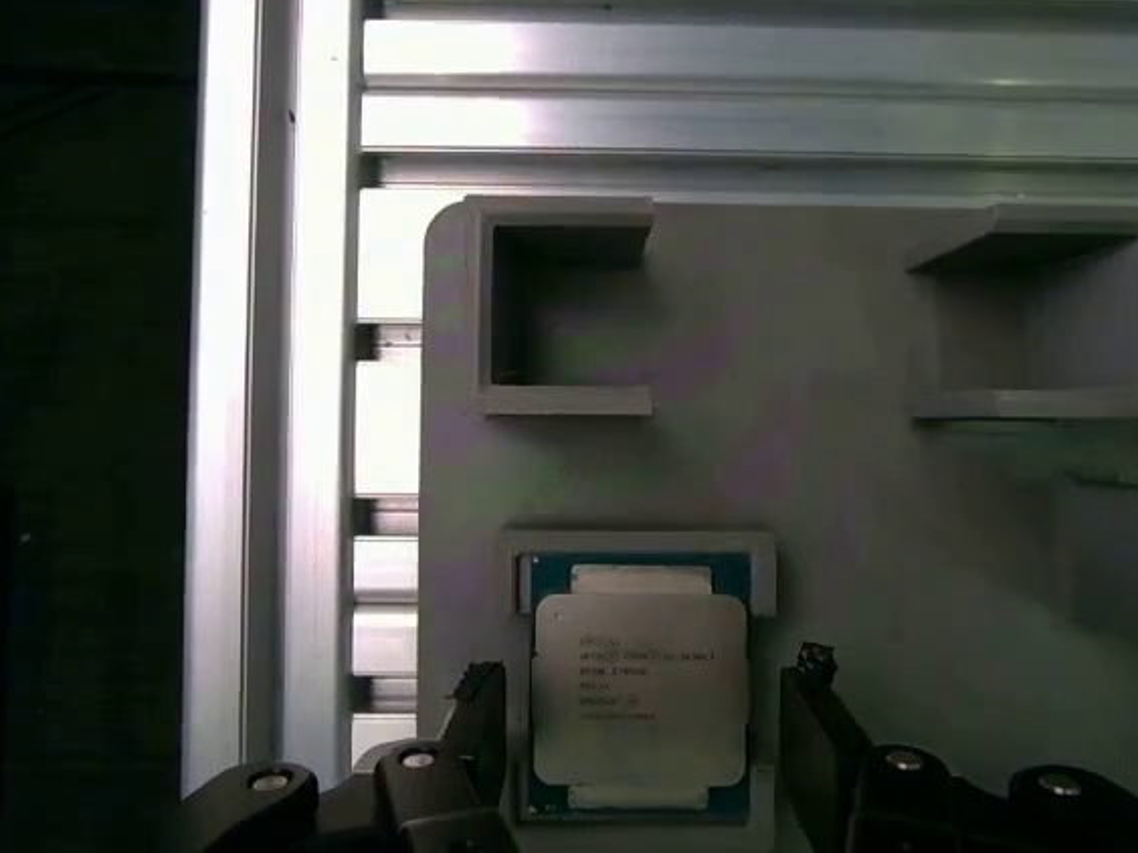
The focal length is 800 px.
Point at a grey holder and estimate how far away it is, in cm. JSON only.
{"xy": [1048, 322], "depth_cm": 17.0}
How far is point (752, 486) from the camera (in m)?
0.178
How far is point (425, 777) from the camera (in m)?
0.106
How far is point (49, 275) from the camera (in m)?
1.029
